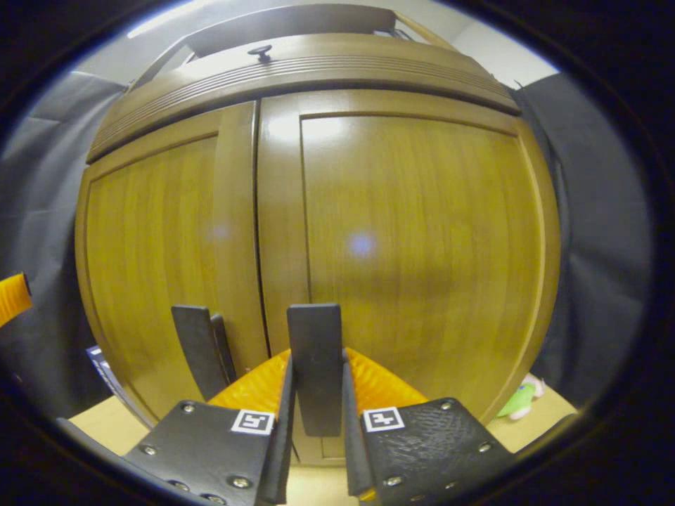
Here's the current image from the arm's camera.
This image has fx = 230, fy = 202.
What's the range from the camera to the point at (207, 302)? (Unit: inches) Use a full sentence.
From the viewpoint of this photo, the point at (207, 302) is 6.0 in away.
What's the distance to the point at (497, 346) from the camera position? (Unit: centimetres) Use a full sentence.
The point at (497, 346) is at a depth of 16.1 cm.
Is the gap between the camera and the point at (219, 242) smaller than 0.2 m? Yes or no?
Yes.
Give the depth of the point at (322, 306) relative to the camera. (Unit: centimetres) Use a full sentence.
The distance between the lens and the point at (322, 306) is 12.2 cm.
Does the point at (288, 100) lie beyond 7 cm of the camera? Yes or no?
Yes.
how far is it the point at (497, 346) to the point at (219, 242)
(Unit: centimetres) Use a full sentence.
The estimated distance from the point at (219, 242) to the point at (497, 346) is 27.0 cm.
